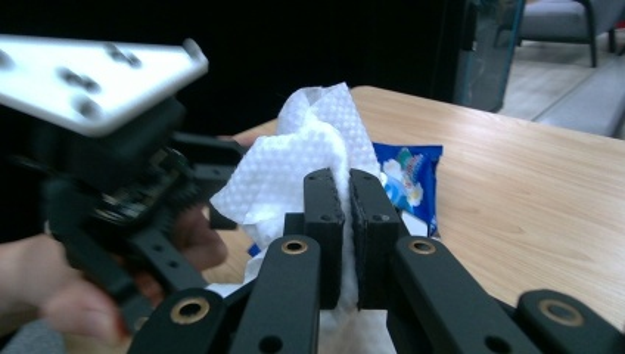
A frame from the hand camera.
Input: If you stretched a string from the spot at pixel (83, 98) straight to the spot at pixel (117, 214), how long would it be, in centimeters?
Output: 5 centimeters.
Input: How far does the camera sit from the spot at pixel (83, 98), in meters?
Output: 0.10 meters.
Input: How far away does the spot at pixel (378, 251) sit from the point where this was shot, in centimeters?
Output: 8 centimeters.
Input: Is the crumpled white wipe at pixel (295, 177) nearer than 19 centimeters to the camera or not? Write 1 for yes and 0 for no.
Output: 1
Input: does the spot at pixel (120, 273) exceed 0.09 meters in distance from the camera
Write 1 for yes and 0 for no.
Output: 1
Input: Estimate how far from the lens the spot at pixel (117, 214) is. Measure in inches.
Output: 5 inches.
